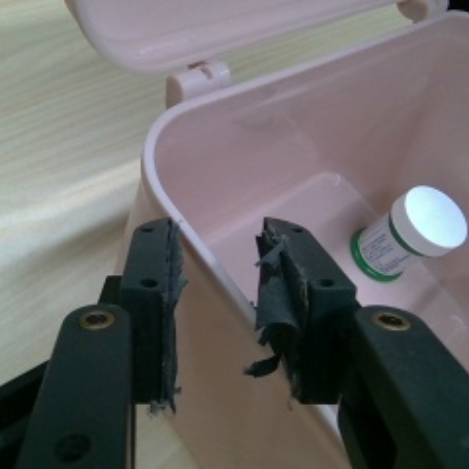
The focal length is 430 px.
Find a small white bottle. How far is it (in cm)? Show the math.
Position in the image: (419, 231)
Edges: (393, 205), (420, 259)
Size in pixels = √((420 - 393)² + (259 - 205)²) = 60 px
Physical size ≈ 3.5 cm
Depth = focal length · physical size / size in pixels = 430 · 3.5 / 60 = 25.1 cm
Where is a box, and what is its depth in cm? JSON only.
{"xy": [430, 108], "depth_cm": 24.6}
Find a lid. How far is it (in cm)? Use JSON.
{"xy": [151, 34], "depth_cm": 12.6}
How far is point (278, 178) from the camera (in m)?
0.26
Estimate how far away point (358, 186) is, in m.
0.30
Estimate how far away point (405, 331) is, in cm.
6.6
